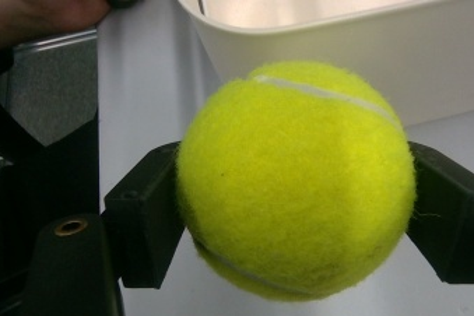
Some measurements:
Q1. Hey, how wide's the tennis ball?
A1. approximately 2.5 inches

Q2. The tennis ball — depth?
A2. approximately 2.7 inches

